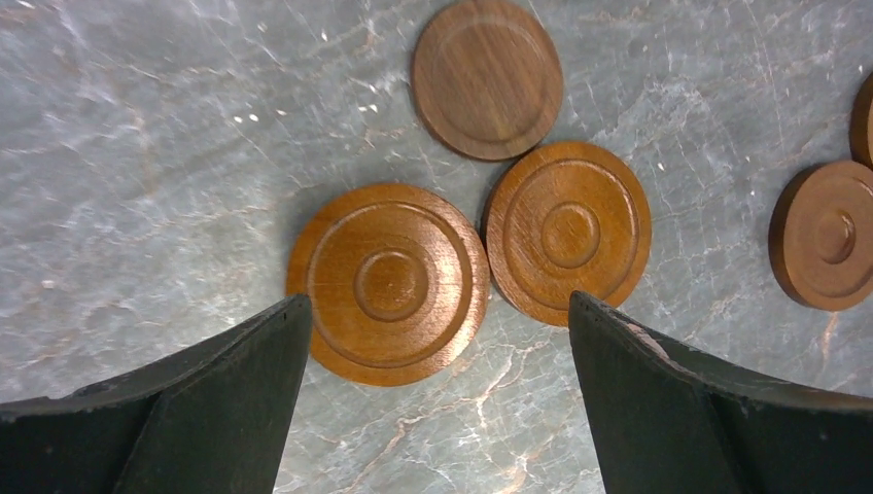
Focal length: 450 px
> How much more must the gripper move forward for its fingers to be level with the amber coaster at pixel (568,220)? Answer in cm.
About 10.1 cm, forward only.
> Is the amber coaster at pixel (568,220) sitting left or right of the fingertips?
Going by the photo, right.
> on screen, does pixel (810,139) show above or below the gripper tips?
Pixel (810,139) appears above the gripper tips in the camera image.
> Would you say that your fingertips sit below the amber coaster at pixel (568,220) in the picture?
Yes.
